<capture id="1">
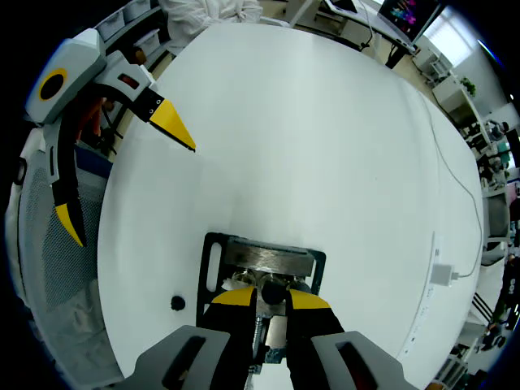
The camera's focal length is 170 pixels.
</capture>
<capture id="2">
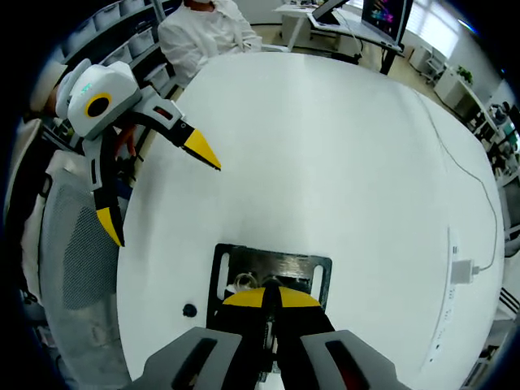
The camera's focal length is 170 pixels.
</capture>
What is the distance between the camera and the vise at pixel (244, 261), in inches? 5.9 inches.
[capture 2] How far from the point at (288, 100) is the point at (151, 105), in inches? 8.9 inches.
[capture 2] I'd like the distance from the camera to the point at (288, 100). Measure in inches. 10.4 inches.
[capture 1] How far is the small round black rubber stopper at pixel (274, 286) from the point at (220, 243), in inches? 3.2 inches.
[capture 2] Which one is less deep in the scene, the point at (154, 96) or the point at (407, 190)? The point at (154, 96).
